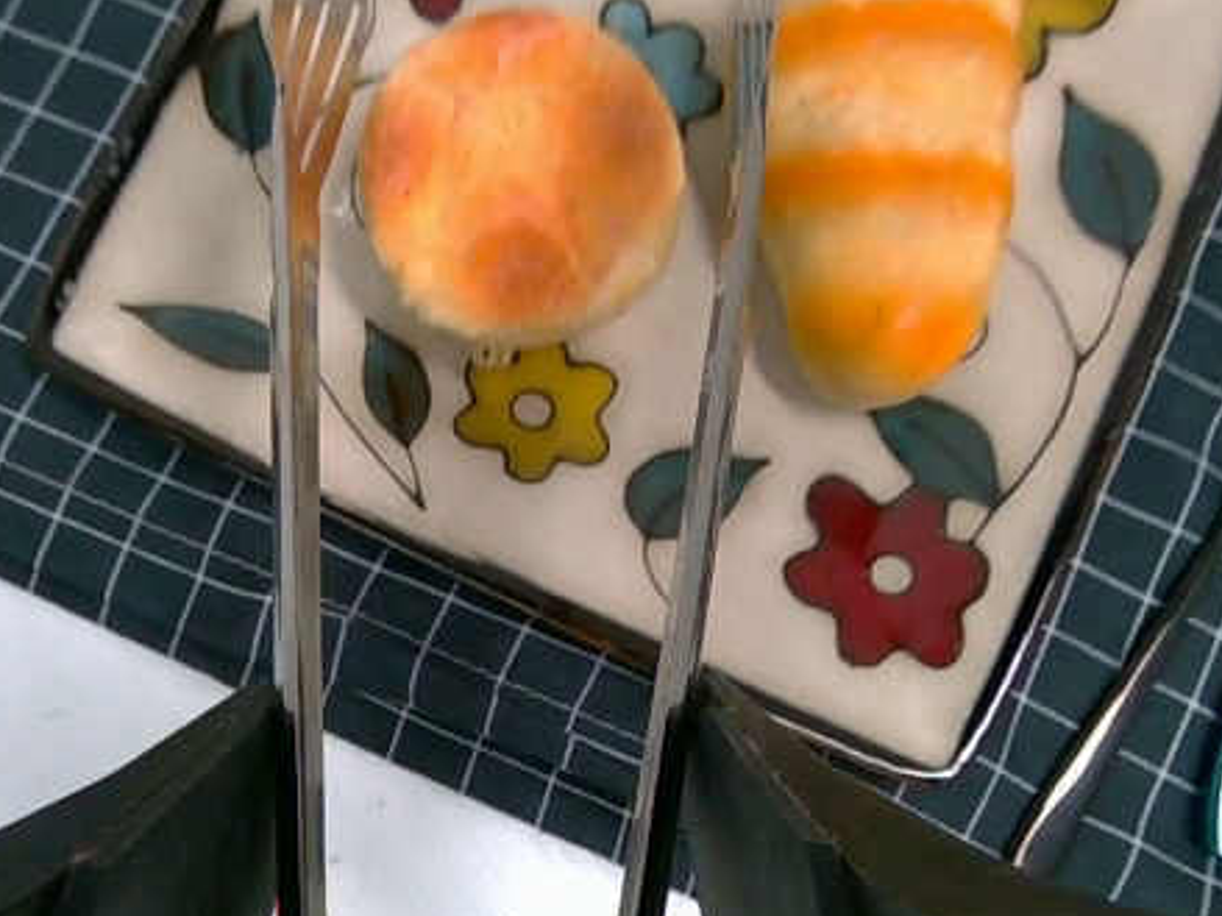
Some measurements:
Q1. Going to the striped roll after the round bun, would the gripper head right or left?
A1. Right.

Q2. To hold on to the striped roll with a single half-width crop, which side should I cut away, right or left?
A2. Left.

